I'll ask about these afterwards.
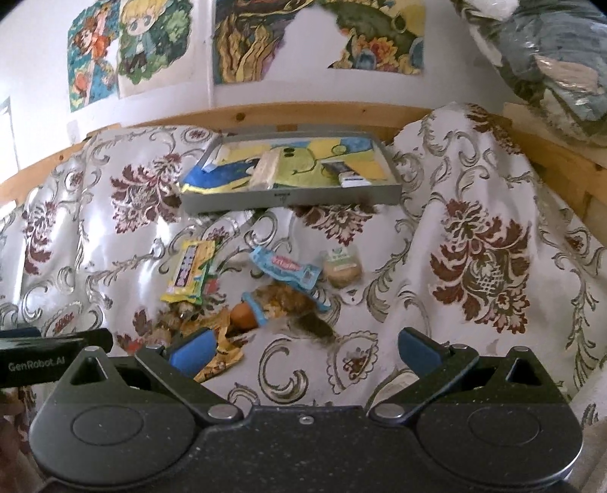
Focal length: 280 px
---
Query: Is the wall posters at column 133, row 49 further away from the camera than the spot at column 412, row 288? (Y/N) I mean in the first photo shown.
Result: Y
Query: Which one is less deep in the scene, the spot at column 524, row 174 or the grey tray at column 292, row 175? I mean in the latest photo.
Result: the spot at column 524, row 174
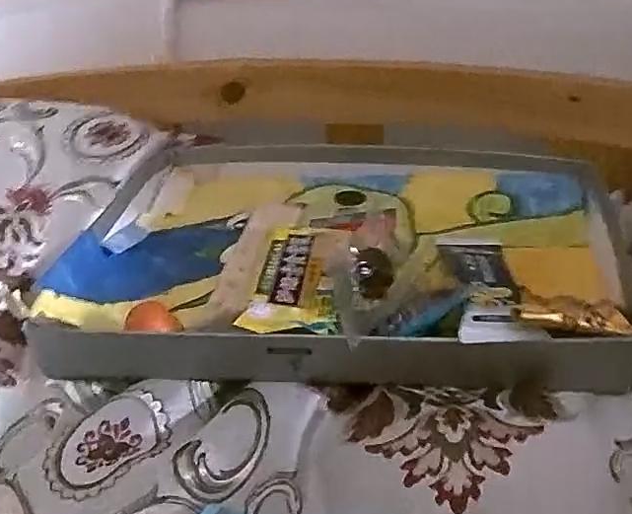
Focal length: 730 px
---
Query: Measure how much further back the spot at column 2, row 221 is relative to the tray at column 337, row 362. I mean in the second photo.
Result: about 11.9 cm
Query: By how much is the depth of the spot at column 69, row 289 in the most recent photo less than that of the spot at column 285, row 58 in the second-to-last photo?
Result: 10.8 cm
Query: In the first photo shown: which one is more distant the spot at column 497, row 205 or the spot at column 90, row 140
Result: the spot at column 90, row 140
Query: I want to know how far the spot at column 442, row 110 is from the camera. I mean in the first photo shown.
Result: about 46.6 cm
